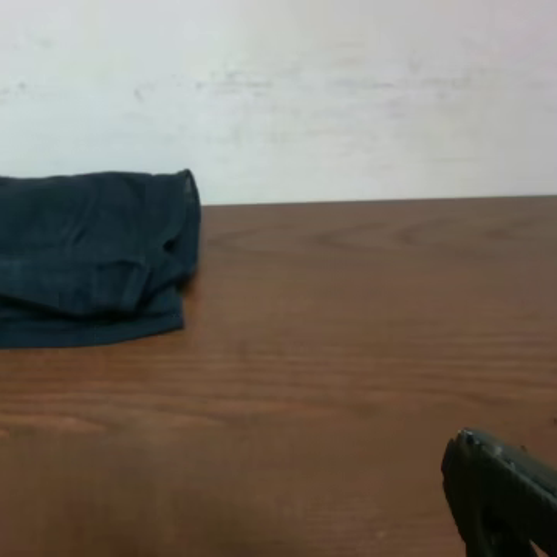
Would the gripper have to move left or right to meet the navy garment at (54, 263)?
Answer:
Left.
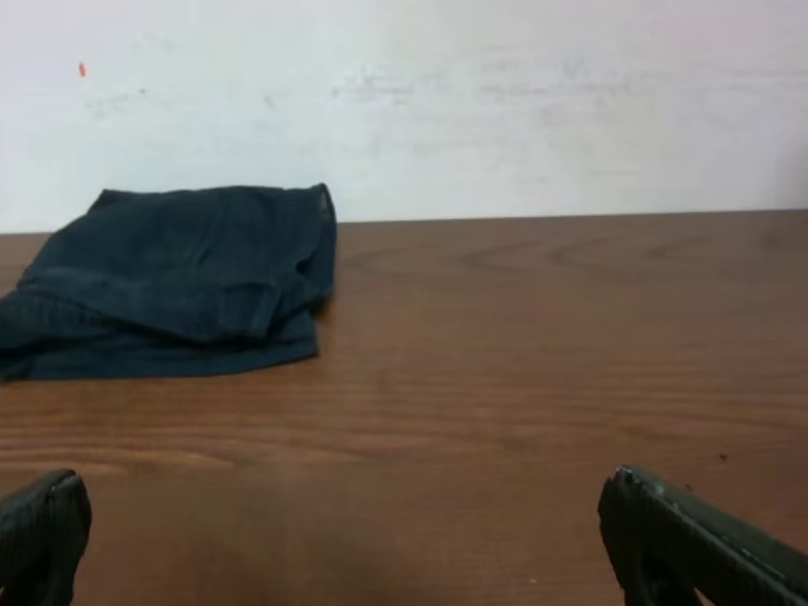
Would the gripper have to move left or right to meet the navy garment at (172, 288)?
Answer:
Left.
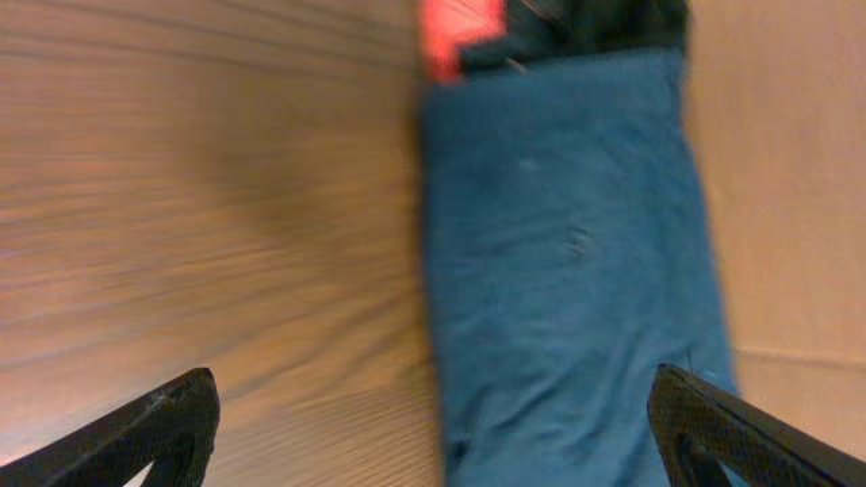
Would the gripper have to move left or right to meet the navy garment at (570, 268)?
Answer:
Right.
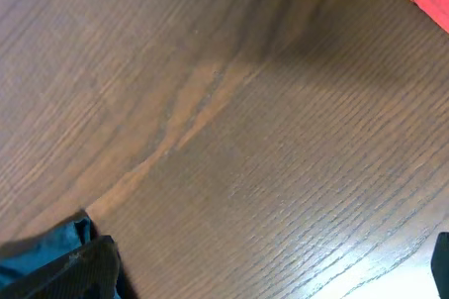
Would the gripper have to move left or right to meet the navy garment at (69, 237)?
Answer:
Left.
